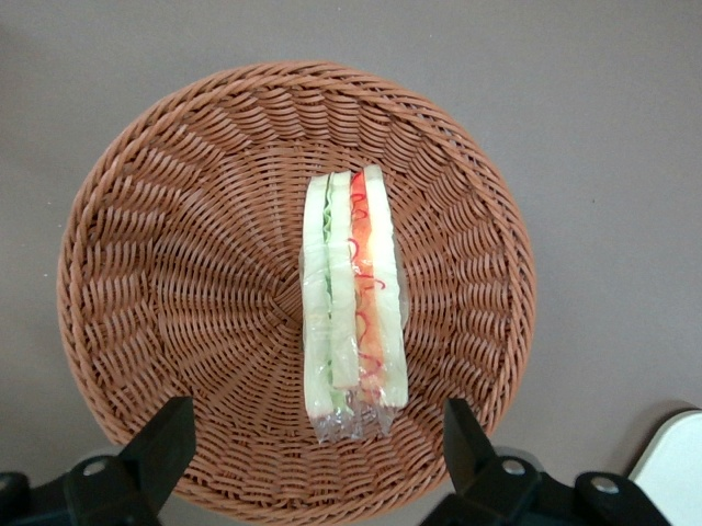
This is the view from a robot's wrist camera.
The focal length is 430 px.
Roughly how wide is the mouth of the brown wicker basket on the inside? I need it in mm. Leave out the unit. 272
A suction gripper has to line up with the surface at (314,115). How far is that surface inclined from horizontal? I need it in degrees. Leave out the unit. 60
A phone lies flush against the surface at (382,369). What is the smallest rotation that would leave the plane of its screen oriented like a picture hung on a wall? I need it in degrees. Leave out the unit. 60
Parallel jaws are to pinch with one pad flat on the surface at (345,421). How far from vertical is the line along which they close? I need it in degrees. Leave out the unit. 11
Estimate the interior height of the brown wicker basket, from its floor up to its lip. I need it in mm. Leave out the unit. 44
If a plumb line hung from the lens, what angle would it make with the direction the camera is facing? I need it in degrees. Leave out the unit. 7
